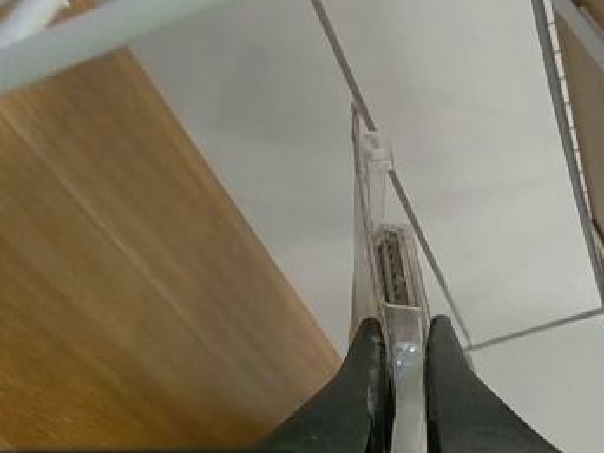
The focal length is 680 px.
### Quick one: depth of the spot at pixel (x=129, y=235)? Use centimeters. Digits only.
22.1

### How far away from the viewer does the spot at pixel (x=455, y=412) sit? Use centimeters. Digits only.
8.9

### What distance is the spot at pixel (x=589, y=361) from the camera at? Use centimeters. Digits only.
56.2

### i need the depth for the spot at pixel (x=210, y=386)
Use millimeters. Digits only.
233

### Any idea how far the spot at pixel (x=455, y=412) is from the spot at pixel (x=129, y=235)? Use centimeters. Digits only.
15.3

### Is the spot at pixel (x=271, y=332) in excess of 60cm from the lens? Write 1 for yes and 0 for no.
0

